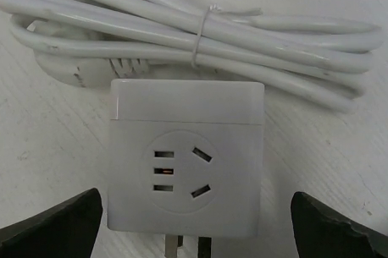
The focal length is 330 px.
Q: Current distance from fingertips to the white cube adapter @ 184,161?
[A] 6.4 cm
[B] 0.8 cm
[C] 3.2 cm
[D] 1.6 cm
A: C
